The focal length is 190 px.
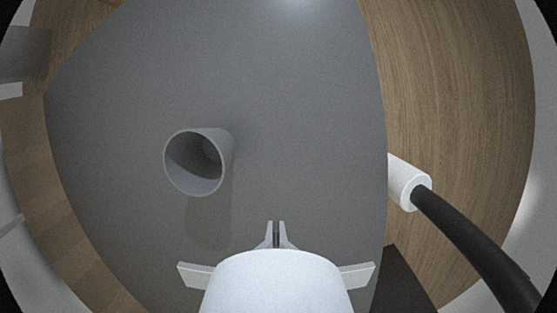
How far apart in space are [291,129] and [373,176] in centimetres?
17.5

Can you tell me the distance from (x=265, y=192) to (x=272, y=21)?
0.960 ft

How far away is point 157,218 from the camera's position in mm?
352

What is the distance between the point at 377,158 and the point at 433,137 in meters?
1.178

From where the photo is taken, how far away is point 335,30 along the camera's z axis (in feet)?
0.806

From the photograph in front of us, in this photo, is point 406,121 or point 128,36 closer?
point 128,36

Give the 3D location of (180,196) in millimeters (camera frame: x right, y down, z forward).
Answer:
(-196, 79, 332)

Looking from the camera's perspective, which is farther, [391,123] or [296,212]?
[391,123]

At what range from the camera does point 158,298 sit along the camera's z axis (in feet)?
1.564

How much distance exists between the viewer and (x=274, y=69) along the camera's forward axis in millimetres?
268

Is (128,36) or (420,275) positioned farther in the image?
(420,275)

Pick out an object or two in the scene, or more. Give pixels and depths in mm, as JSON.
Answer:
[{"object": "cup", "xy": [197, 159], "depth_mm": 279}]

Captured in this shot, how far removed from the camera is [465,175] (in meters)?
1.084

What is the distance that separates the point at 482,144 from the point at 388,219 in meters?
1.271

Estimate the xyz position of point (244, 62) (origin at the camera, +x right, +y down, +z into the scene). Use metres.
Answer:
(-0.053, -0.149, 0.264)

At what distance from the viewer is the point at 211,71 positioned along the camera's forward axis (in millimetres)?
268

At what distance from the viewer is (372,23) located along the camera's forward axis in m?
0.825

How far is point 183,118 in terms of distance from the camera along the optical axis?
290 mm
